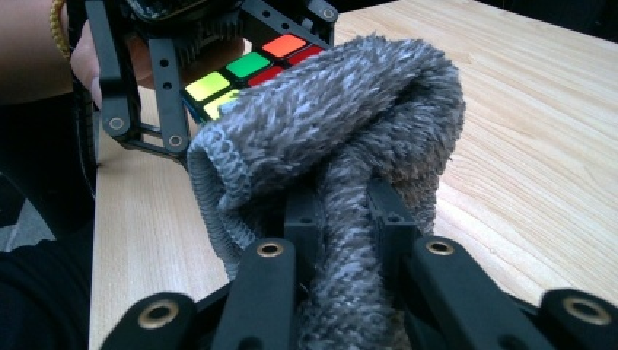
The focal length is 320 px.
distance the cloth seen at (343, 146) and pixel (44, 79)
0.257 m
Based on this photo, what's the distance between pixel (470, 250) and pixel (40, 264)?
0.338 m
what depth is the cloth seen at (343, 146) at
0.091 m
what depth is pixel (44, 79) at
0.233 m
